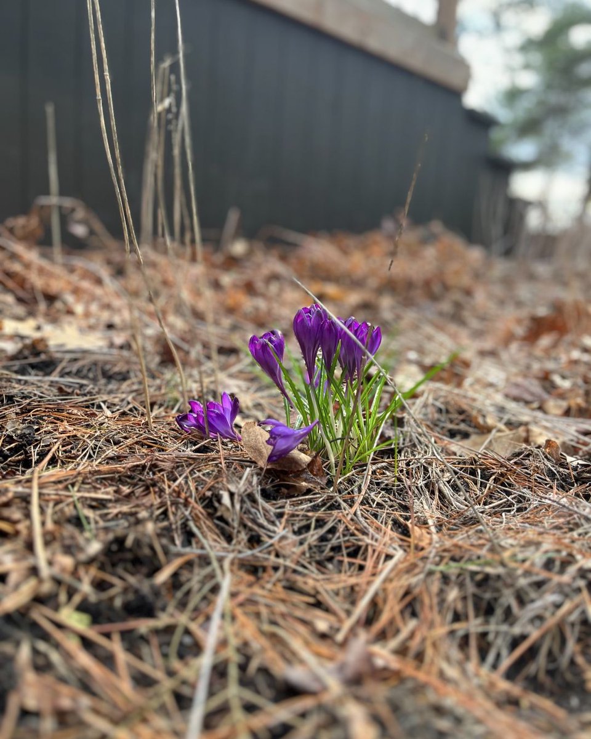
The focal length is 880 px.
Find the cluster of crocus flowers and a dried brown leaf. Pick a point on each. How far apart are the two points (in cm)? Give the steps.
Cluster of crocus flowers: at (313, 388), depth ≈ 55.6 cm
Dried brown leaf: at (265, 450), depth ≈ 53.3 cm
Difference in the image plane ≈ 4.7 cm
Depth difference = 55.6 - 53.3 = 2.3 cm
Straight-line distance = √(difference in the image plane² + depth difference²) = √(4.7² + 2.3²) = 5.2 cm
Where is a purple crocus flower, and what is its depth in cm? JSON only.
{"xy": [309, 334], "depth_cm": 54.4}
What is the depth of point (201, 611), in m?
0.446
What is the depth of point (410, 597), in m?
0.466
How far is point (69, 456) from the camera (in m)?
0.548
